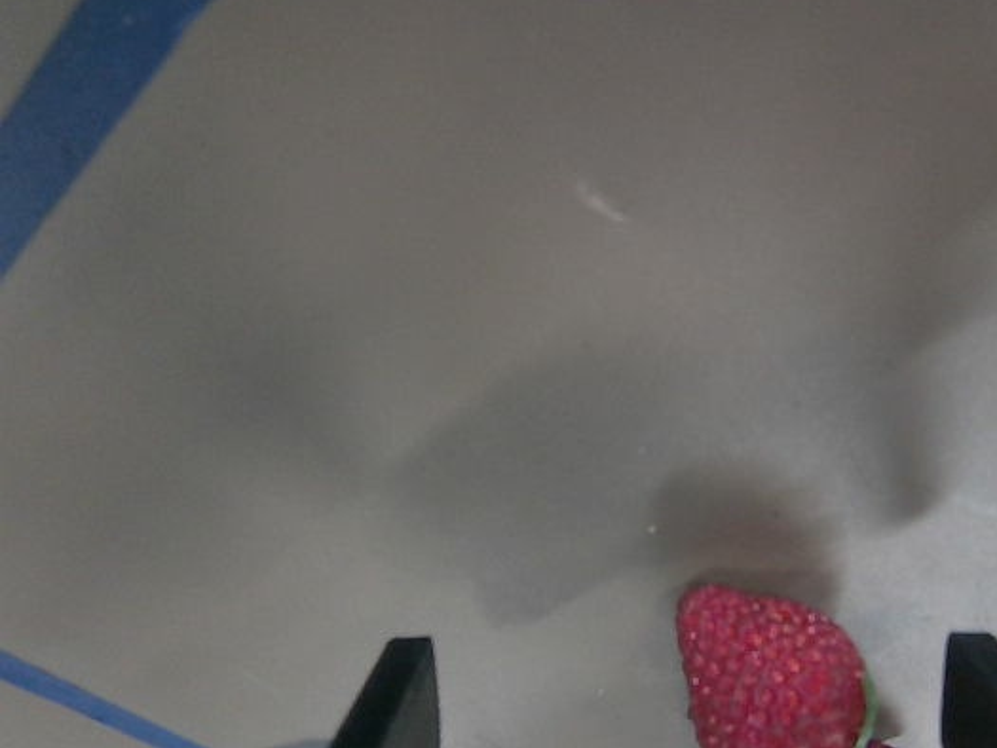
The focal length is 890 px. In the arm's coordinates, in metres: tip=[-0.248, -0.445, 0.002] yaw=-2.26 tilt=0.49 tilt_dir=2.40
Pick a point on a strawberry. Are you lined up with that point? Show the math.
Strawberry: pixel (779, 691)
Spot straight below the gripper: (686, 658)
Error right in the picture ≈ 0.014 m
Error up in the picture ≈ 0.010 m, after correcting for the viewing angle (in raw pixels, the point is below the landing spot)
Picture right, in the arm's axes = (cos(yaw), sin(yaw)) = (cos(-2.26), sin(-2.26)) = (-0.636, -0.772)
Picture up, in the arm's axes = (-sin(yaw), cos(yaw)) = (0.772, -0.636)
Move = error right * picture right + error up * picture up = 0.014 * (-0.636, -0.772) + 0.010 * (0.772, -0.636) = (-0.001, -0.017) m
Target = tip + move = (-0.248, -0.445) + (-0.001, -0.017) = (-0.249, -0.462) m
Length of the move = sqrt((-0.001)^2 + (-0.017)^2) = 0.017 m
Lined up (within 0.02 m)? 0.017 < 0.02, so yes
